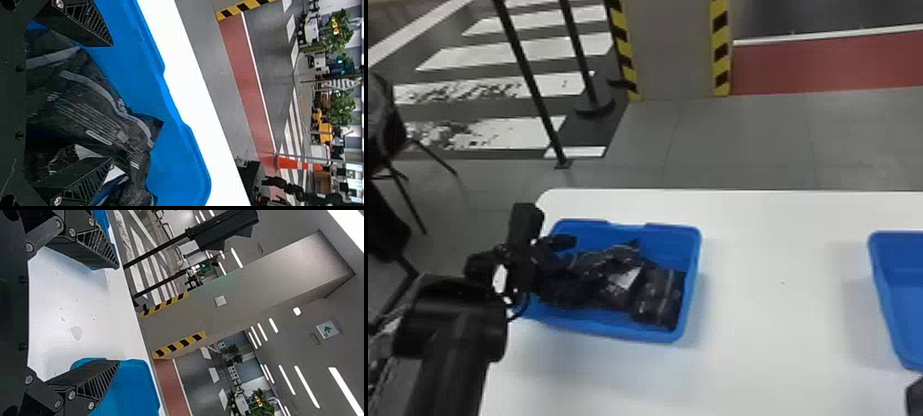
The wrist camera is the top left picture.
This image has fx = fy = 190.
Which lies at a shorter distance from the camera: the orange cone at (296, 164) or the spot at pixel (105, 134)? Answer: the spot at pixel (105, 134)
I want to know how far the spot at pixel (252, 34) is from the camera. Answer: 3.171m
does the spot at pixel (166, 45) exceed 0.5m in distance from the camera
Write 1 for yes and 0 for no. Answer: 0
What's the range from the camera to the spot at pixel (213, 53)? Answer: 2.024m
